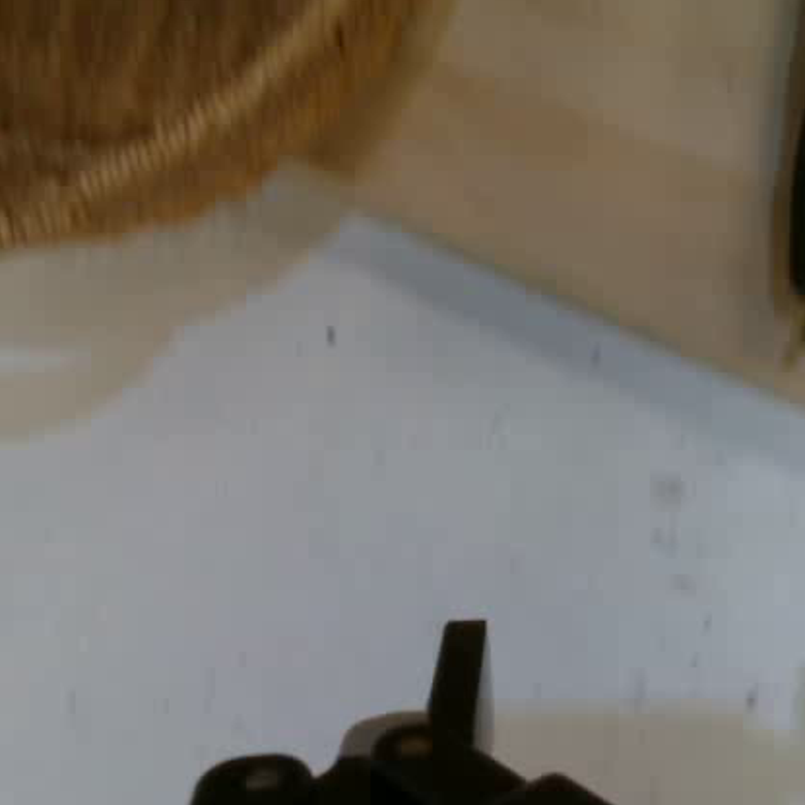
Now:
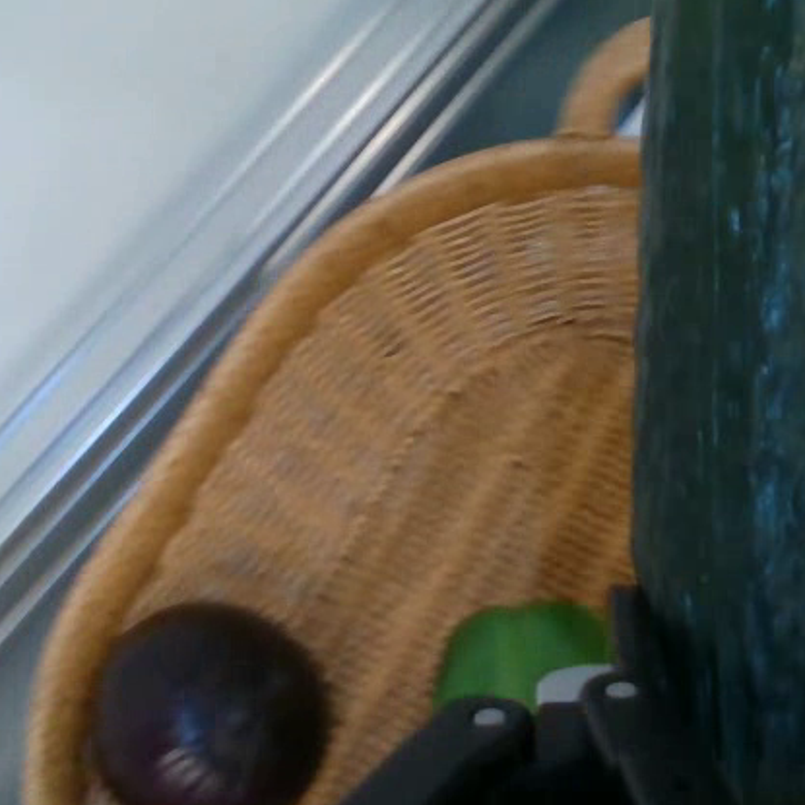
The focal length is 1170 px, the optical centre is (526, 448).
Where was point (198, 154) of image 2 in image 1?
out of view
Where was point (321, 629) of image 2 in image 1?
out of view
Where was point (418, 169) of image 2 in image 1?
out of view
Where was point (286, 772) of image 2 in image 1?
out of view
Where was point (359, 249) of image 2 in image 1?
out of view
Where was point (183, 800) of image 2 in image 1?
out of view
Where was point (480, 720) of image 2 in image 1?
out of view
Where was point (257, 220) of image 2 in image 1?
out of view
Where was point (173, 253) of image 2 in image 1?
out of view
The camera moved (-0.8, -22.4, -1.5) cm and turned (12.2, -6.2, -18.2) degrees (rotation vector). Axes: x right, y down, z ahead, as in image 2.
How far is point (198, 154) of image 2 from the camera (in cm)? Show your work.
Match in image 1: out of view, so can't triangulate
Depth ≈ 59.1 cm
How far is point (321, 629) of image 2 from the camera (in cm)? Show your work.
Match in image 1: out of view, so can't triangulate
Depth ≈ 46.6 cm
